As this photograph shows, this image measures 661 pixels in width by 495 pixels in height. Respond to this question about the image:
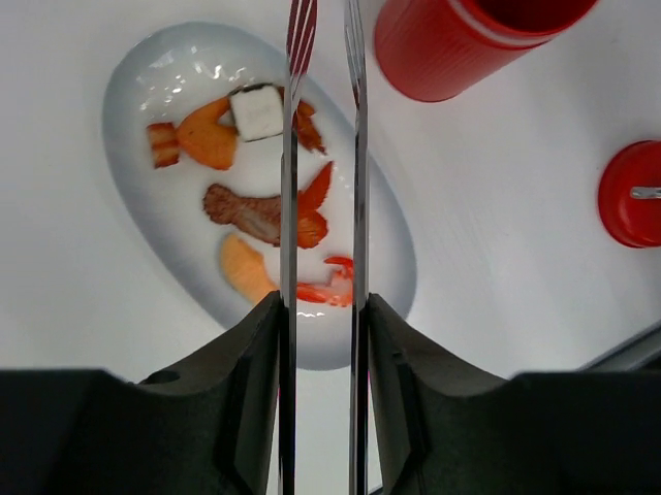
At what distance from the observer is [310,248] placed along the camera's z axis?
0.36 meters

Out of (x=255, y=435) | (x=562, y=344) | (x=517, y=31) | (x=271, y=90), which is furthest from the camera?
(x=562, y=344)

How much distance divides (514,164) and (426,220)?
0.344 feet

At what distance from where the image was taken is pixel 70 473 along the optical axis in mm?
32

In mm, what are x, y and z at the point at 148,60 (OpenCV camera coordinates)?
(-143, -149, 310)

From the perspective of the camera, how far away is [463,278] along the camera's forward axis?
1.305 ft

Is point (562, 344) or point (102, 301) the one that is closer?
point (102, 301)

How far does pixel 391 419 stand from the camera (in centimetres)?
9.5

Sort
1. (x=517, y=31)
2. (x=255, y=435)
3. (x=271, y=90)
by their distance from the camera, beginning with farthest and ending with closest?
1. (x=271, y=90)
2. (x=517, y=31)
3. (x=255, y=435)

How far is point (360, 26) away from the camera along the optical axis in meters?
0.35

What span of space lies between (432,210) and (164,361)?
0.939ft

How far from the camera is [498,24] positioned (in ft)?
0.71

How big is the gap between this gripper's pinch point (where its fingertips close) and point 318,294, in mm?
213

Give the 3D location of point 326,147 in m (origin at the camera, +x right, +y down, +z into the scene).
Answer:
(-0.004, -0.090, 0.352)

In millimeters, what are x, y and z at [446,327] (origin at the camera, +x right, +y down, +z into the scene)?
(114, 76, 401)

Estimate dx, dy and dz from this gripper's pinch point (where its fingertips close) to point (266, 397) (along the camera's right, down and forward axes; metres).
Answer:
(-0.015, 0.020, -0.043)

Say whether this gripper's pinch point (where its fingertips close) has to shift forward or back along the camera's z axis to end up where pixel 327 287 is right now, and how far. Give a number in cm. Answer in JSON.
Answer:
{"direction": "forward", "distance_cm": 21.5}

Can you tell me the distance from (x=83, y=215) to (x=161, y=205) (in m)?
0.07

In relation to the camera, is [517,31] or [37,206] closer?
[517,31]

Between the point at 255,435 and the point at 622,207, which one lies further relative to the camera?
the point at 622,207

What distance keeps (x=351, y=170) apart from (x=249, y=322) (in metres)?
0.27

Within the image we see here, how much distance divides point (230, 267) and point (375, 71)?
218mm

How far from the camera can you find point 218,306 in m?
0.34

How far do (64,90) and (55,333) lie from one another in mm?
208

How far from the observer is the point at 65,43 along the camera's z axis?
0.33 metres

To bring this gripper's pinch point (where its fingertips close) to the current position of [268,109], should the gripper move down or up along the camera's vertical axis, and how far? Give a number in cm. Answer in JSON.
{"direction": "up", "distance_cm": 13.3}

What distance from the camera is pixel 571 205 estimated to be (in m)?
0.41
